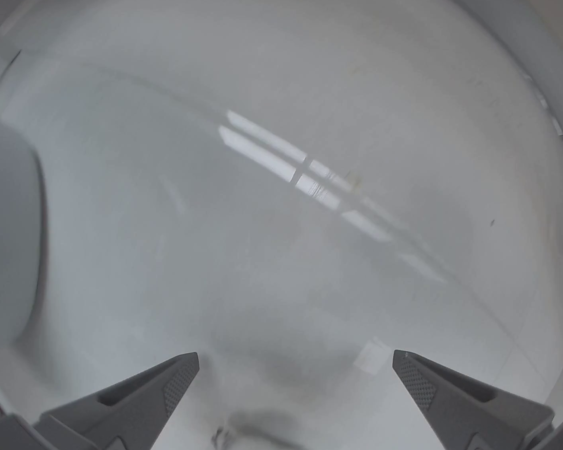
depth of point (462, 337)
Use cm.
10.7

How far off is point (462, 337) from point (176, 331)? Use cm.
19.8

From where this photo was taken, how far away is point (471, 262)? Use cm.
11.5

Could you check if point (230, 127) is closer to the camera than 30 centimetres?
yes

What's the depth of point (151, 95) in this frame? Use cm.
11.2

Checking: how far is point (418, 146) from my camera right now? Use cm.
12.0

